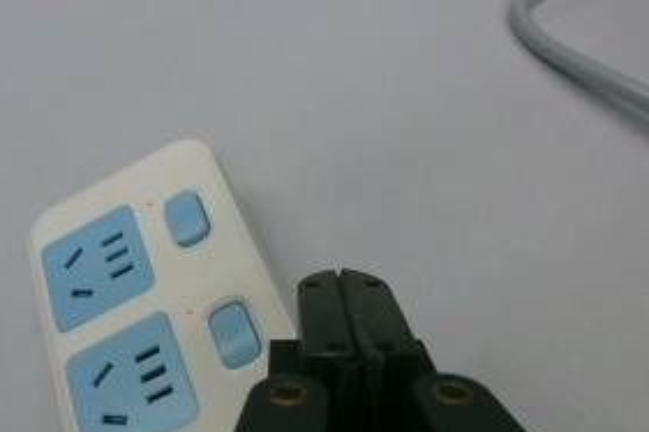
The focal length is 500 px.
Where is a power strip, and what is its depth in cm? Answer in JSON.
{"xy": [162, 310], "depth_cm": 14.6}
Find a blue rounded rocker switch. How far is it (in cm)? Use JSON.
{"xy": [232, 326], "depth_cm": 13.9}
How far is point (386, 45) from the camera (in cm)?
21.4
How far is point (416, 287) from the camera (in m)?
0.169
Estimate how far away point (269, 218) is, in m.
0.190
